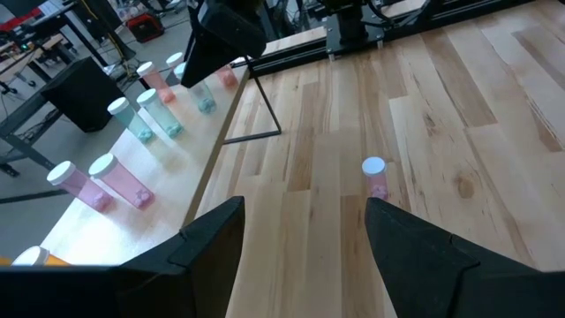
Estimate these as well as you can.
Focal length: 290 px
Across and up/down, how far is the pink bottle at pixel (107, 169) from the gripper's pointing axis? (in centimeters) 18.1 centimeters left, 4.5 centimeters down.
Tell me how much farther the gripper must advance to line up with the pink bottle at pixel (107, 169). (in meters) Roughly 0.157 meters.
